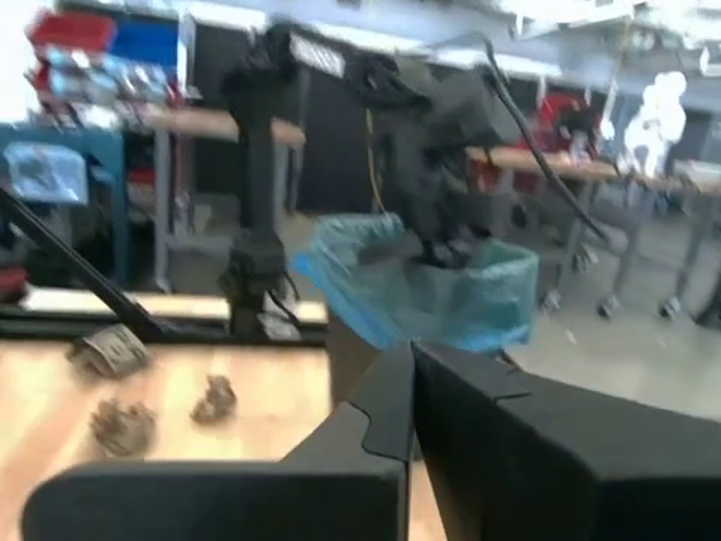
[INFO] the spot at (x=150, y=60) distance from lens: 9 ft
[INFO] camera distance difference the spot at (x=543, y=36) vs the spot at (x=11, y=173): 7 ft
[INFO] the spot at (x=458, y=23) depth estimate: 14 ft
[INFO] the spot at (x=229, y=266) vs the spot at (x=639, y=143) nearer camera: The spot at (x=229, y=266)
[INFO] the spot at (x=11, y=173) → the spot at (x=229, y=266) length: 7 ft
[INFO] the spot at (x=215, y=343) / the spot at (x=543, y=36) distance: 15 ft
